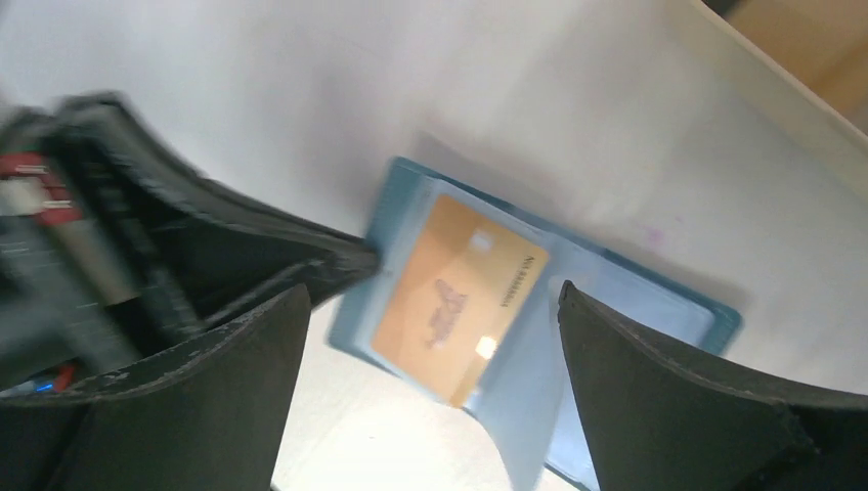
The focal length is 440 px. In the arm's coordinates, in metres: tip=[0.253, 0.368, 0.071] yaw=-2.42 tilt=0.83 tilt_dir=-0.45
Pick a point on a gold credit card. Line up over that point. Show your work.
Gold credit card: pixel (474, 266)
Where the gripper would land: (480, 267)
Offset right in the picture ~ -0.004 m
Offset up in the picture ~ 0.000 m
Picture right, in the arm's axes = (cos(yaw), sin(yaw)) = (cos(-2.42), sin(-2.42)) = (-0.751, -0.661)
Picture up, in the arm's axes = (-sin(yaw), cos(yaw)) = (0.661, -0.751)
Move = offset right * picture right + offset up * picture up = -0.004 * (-0.751, -0.661) + 0.000 * (0.661, -0.751) = (0.003, 0.003) m
Target = tip + move = (0.253, 0.368) + (0.003, 0.003) = (0.256, 0.371) m
Length of the move = sqrt(0.003**2 + 0.003**2) = 0.004 m
Lined up already (within 0.02 m)? 0.004 < 0.02, so yes
